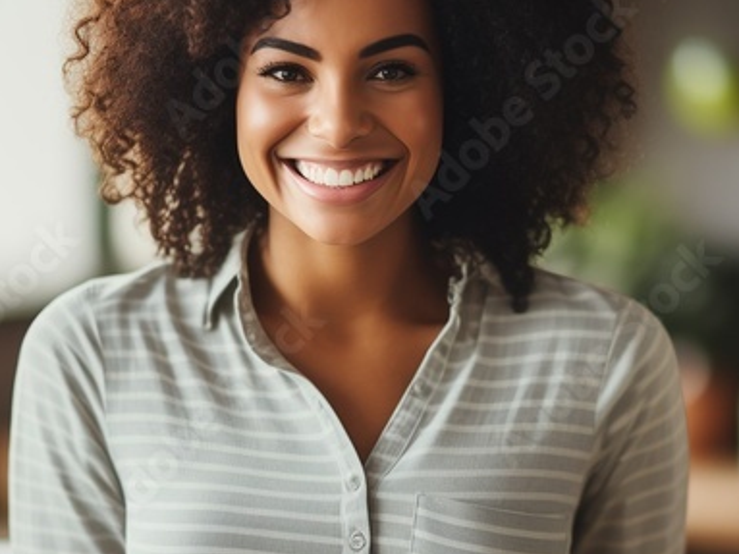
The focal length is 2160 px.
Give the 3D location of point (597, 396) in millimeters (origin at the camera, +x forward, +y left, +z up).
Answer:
(1687, -178, -93)

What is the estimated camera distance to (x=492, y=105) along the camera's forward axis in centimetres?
175

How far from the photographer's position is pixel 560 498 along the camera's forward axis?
1666 mm

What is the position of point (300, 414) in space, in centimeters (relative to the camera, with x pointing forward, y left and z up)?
(166, 5, -11)

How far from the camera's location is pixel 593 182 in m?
1.89

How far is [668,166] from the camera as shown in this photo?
437cm

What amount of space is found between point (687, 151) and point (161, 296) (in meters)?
2.75

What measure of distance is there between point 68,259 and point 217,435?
7.78 ft

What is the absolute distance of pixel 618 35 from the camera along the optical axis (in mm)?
1855

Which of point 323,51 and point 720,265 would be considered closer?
point 323,51

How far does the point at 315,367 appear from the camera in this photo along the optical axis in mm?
1708

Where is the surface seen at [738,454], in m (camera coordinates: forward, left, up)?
(4.13, -0.71, -0.34)

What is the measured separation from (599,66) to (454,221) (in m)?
0.18

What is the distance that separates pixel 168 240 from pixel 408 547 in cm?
34

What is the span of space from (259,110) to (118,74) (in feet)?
0.75

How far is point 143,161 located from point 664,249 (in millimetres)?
2526

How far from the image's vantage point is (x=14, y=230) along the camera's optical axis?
390 centimetres

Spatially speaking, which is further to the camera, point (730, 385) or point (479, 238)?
point (730, 385)

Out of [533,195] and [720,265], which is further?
[720,265]

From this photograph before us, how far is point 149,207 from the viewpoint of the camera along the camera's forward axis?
182 centimetres

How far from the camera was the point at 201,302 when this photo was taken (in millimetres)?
1738
